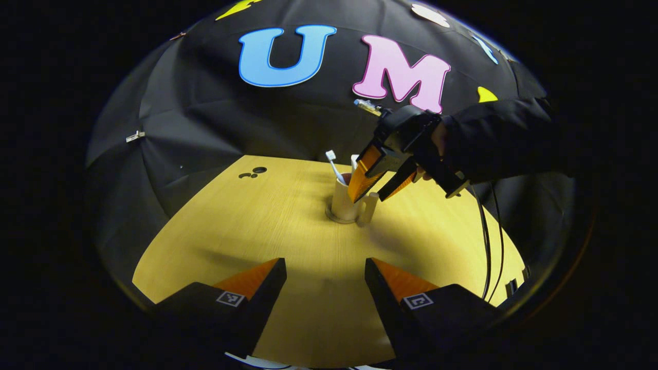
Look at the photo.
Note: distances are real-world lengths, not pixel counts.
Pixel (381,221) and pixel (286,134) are 0.464 meters apart.
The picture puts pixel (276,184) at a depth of 0.487 meters.
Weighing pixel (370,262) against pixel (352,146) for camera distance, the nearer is pixel (370,262).
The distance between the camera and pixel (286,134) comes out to 0.562 meters.
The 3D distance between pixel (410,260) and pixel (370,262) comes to 0.233 meters.
